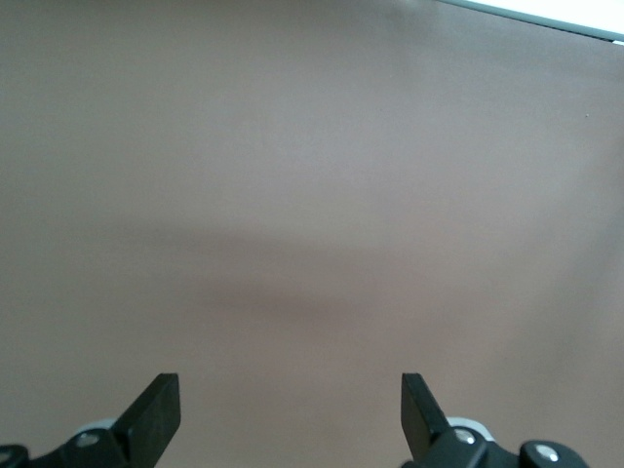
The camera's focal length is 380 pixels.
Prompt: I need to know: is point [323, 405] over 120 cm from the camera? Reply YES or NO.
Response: NO

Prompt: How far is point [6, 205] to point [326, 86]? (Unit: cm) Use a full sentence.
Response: As the crow flies, point [6, 205] to point [326, 86] is 44.8 cm.

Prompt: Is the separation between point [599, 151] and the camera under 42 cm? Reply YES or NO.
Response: NO

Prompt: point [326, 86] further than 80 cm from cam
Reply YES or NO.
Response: NO

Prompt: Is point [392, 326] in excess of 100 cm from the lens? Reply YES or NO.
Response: NO

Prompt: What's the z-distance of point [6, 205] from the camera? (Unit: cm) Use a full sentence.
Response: The distance between the lens and point [6, 205] is 49.1 cm.

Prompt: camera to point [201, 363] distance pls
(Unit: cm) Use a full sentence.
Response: In camera coordinates, point [201, 363] has a depth of 54.3 cm.

